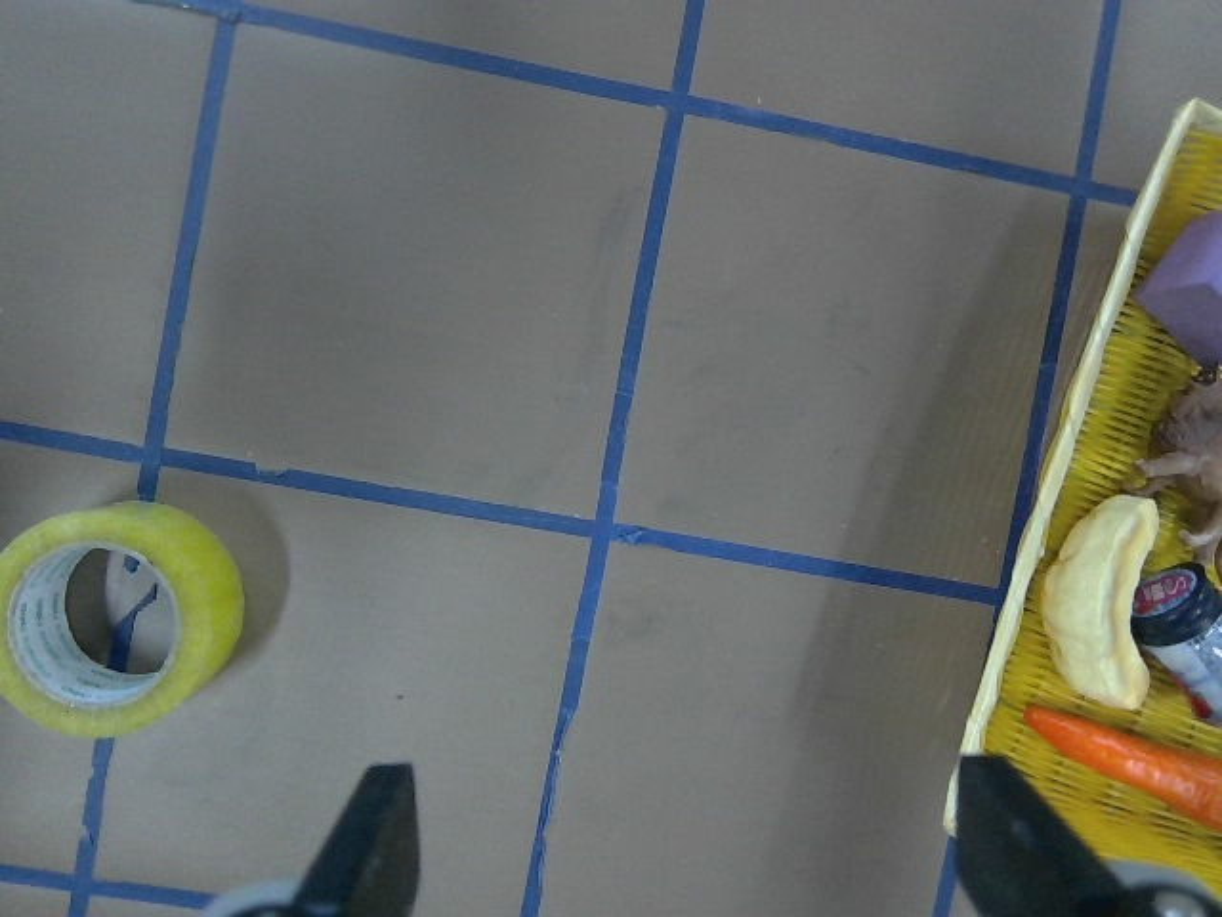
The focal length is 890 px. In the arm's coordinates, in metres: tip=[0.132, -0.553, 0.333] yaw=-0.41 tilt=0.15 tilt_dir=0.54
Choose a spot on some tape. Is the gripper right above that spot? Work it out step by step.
Tape: pixel (52, 682)
Spot straight below the gripper: (591, 576)
Gap right in the picture: about -0.271 m
Gap up in the picture: about -0.042 m
Picture right, in the arm's axes = (cos(yaw), sin(yaw)) = (cos(-0.41), sin(-0.41)) = (0.917, -0.399)
Picture up, in the arm's axes = (-sin(yaw), cos(yaw)) = (0.399, 0.917)
Move = gap right * picture right + gap up * picture up = -0.271 * (0.917, -0.399) + (-0.042) * (0.399, 0.917) = (-0.265, 0.070) m
Target = tip + move = (0.132, -0.553) + (-0.265, 0.070) = (-0.133, -0.483) m
Length of the move = sqrt((-0.265)^2 + 0.070^2) = 0.274 m
Lined up (within 0.02 m)? 0.274 >= 0.02, so no
